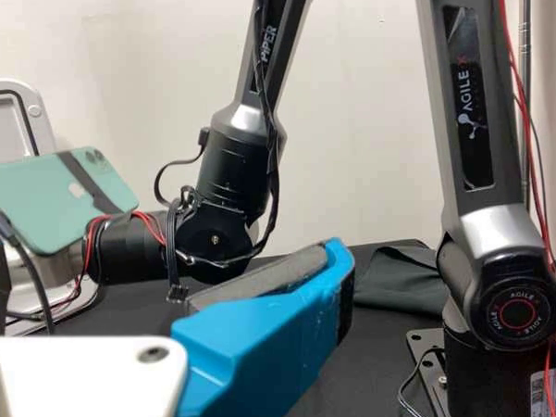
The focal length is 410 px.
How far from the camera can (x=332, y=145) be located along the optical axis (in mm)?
717

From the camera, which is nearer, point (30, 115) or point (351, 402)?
point (351, 402)

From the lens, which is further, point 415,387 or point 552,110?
point 552,110

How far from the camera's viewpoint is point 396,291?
551mm

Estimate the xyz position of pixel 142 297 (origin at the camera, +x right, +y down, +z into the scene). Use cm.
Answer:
(-22.2, 14.7, 68.6)

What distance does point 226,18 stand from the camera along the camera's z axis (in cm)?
66.2

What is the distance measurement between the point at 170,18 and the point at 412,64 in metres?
0.395

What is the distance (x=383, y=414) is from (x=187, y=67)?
57.1cm

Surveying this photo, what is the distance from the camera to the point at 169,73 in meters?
0.684

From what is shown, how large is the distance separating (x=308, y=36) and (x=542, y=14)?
13.87 inches

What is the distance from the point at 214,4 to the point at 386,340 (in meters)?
0.551

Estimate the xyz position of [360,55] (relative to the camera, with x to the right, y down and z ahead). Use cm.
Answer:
(13.4, -24.9, 67.8)

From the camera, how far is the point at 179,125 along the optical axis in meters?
0.709

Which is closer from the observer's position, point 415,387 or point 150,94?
point 415,387

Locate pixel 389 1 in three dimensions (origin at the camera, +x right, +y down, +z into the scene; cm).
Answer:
(17.6, -32.6, 66.0)

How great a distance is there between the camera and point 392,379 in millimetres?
410

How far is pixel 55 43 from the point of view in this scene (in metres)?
0.665

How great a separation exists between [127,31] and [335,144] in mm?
381

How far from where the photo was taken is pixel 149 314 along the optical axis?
0.627 m

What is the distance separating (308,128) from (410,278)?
0.296 meters

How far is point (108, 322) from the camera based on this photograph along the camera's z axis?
620 mm
